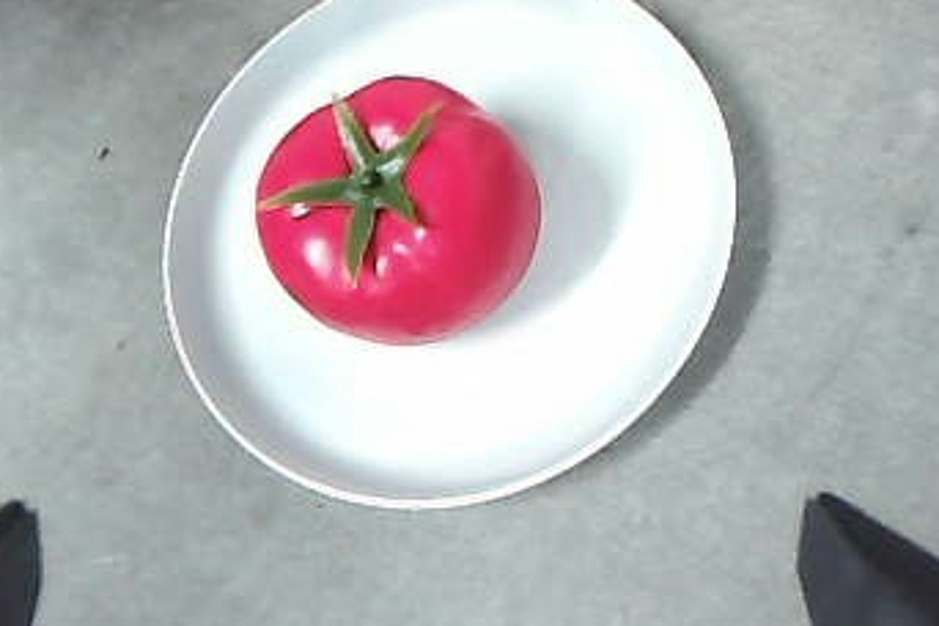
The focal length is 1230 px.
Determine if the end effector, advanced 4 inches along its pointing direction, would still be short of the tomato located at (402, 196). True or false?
true

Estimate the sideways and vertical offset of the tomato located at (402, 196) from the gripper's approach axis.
0.2 inches to the left; 1.6 inches down

